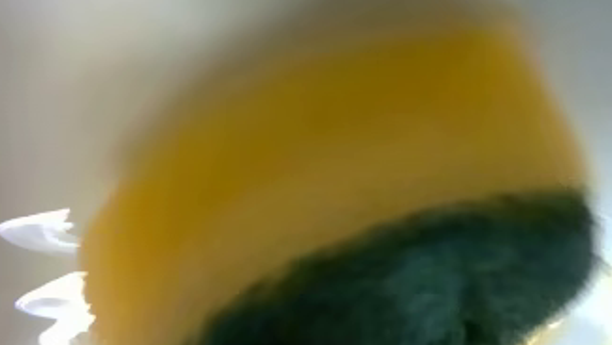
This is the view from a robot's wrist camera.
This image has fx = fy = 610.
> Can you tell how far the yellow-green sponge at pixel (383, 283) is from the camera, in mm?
81 millimetres
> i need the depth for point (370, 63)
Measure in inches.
3.0 inches
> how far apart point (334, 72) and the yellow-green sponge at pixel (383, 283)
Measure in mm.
28 millimetres
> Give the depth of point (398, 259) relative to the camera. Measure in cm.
8.1 centimetres
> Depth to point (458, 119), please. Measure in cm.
7.9 centimetres
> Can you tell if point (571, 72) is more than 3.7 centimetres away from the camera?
Yes
